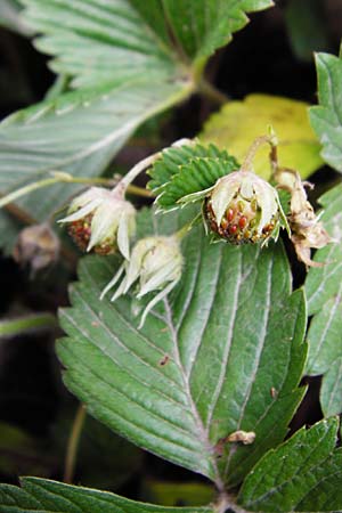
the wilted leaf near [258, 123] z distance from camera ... 21.4 centimetres
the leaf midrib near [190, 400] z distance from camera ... 18.2 centimetres
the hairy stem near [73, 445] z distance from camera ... 21.7 centimetres
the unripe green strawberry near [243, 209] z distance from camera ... 16.6 centimetres
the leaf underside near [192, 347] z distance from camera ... 18.4 centimetres
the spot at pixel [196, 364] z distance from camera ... 18.3 centimetres
